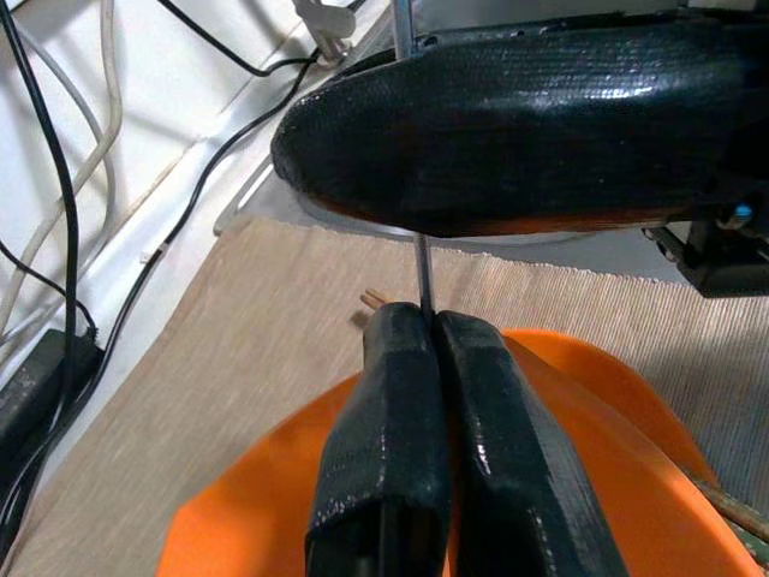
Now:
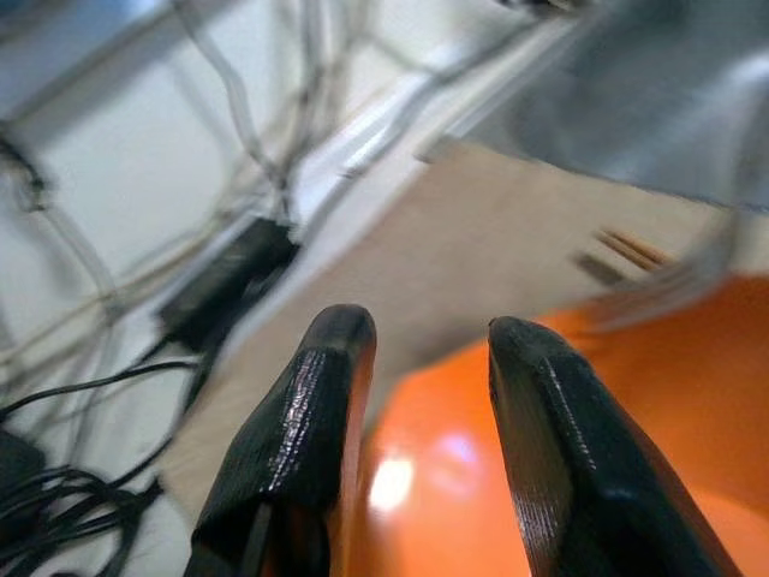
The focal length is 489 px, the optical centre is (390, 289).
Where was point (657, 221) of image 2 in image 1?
[411, 270]
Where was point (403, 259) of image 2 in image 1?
[207, 345]
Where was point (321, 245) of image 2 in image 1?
[129, 345]
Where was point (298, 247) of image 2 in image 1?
[107, 350]
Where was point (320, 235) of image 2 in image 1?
[126, 333]
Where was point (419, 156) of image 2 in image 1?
[214, 230]
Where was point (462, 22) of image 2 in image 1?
[234, 89]
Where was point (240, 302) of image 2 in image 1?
[48, 428]
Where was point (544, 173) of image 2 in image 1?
[321, 236]
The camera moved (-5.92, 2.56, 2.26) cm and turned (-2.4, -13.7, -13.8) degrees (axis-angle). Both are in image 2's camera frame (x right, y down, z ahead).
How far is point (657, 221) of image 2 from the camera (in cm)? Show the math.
Same point in image 1: (411, 270)
Lens distortion: small
Corrected for the turn = (411, 270) rotated by (2.4, 13.7, 13.8) degrees = (537, 269)
Parallax in x = 537 - 657 = -120 px
Pixels from centre = 537 - 390 = 147 px
Depth = (focal length · move right - pixels from centre · move ahead) / parallax = (489 · (-5.92) - 147 · 2.26) / (-120) = (-2894.88 - 332.22) / (-120) = -3227.1 / (-120) = 26.9 cm
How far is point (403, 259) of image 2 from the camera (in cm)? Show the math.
Same point in image 1: (207, 345)
Lens distortion: small
Corrected for the turn = (207, 345) rotated by (2.4, 13.7, 13.8) degrees = (326, 293)
Parallax in x = 326 - 403 = -77 px
Pixels from centre = 326 - 390 = -64 px
Depth = (focal length · move right - pixels from centre · move ahead) / parallax = (489 · (-5.92) - (-64) · 2.26) / (-77) = (-2894.88 - (-144.64)) / (-77) = -2750.24 / (-77) = 35.7 cm
